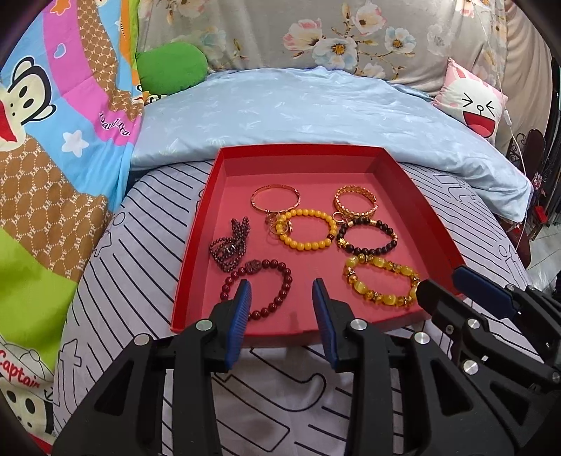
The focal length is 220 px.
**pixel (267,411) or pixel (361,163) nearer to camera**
Pixel (267,411) is nearer.

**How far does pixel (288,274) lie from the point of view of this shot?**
It's 19.4 cm away.

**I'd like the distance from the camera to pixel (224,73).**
About 78.9 cm from the camera.

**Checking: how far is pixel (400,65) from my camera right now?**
About 73.0 cm.

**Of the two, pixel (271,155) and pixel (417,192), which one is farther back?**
Pixel (271,155), it's more distant.

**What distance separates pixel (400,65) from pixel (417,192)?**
Around 104.0 cm, point to point.

